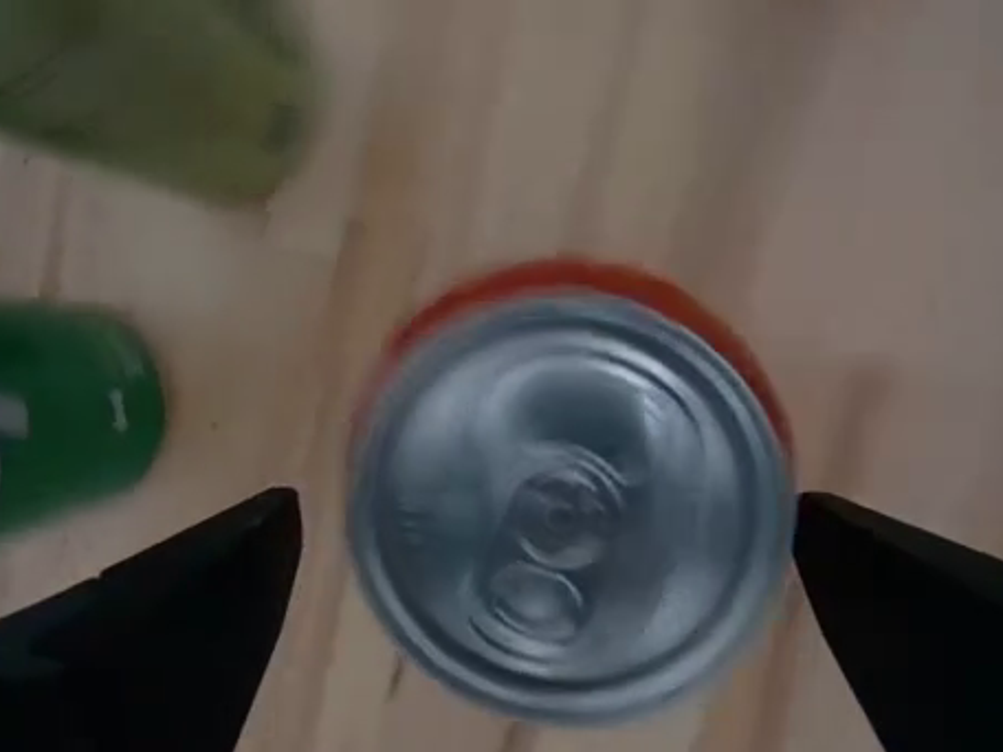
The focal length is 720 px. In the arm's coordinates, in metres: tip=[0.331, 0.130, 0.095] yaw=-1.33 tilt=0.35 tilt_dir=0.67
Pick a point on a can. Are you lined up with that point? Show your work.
Can: pixel (570, 520)
Going straight down, the gripper lands at: (556, 526)
Gap right in the image ≈ 0.003 m
Gap up in the image ≈ 0.005 m
Image right, in the arm's axes = (cos(yaw), sin(yaw)) = (cos(-1.33), sin(-1.33)) = (0.238, -0.971)
Image up, in the arm's axes = (-sin(yaw), cos(yaw)) = (0.971, 0.238)
Move = gap right × image right + gap up × image up = 0.003 × (0.238, -0.971) + 0.005 × (0.971, 0.238) = (0.006, -0.002) m
Target = tip + move = (0.331, 0.130) + (0.006, -0.002) = (0.337, 0.128) m
Distance to move = √(0.006² + (-0.002)²) = 0.006 m
Lined up (within 0.02 m)? 0.006 < 0.02, so yes
